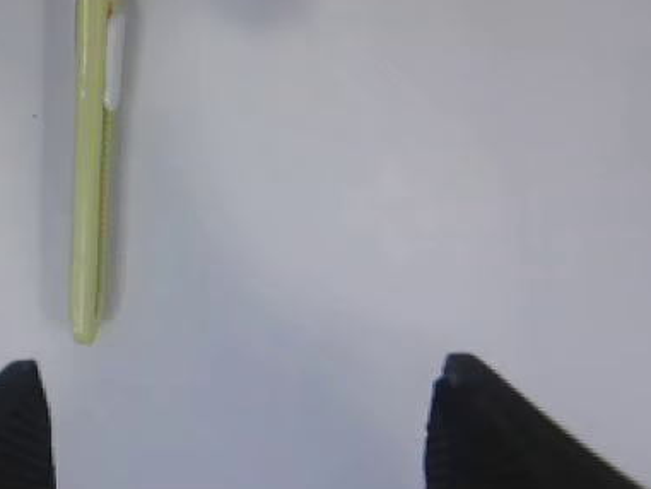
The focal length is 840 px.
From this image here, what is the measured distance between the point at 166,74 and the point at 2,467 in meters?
0.166

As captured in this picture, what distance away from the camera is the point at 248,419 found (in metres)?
0.283

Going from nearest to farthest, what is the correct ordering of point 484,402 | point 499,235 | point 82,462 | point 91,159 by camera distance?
point 484,402 → point 91,159 → point 499,235 → point 82,462

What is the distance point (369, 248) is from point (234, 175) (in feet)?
0.157

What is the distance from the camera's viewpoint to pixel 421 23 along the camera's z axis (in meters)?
0.240

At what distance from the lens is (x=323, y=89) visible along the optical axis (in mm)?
245

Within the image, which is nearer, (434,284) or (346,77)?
(346,77)

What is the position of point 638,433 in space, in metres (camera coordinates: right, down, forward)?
(0.100, 0.060, 0.287)

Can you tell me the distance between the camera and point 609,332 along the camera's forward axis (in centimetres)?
27.4

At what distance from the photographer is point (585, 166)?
25.5 centimetres

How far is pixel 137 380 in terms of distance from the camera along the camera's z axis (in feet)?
0.909

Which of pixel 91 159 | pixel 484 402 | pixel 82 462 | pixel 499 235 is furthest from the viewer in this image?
pixel 82 462

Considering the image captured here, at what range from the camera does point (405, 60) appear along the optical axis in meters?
0.243

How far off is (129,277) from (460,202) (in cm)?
10.6

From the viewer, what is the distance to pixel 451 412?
0.108 m

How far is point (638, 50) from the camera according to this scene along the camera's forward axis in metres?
0.244

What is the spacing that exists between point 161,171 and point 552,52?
0.390 feet

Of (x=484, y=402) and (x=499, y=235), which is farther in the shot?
(x=499, y=235)

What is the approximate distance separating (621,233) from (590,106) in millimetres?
40

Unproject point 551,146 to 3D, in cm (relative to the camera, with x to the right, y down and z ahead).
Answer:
(6.5, -2.9, 25.3)

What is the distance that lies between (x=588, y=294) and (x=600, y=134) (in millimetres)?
50

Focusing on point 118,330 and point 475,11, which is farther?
point 118,330

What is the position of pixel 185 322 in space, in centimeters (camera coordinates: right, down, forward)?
(-4.5, 2.5, 27.0)
